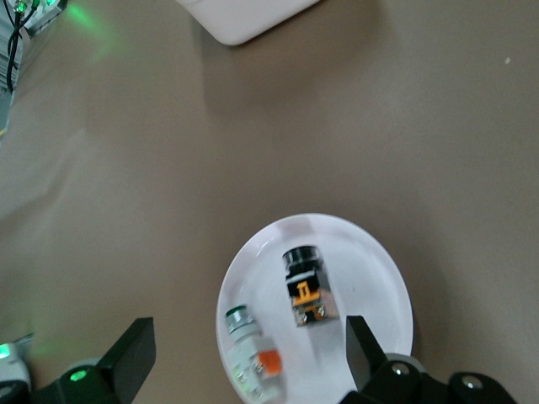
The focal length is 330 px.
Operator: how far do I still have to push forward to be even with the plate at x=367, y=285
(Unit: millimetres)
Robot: Around 117 millimetres to go.
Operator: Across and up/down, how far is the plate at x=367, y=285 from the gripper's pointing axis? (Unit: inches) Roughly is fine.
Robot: The gripper should go 4 inches to the right and 1 inch down.
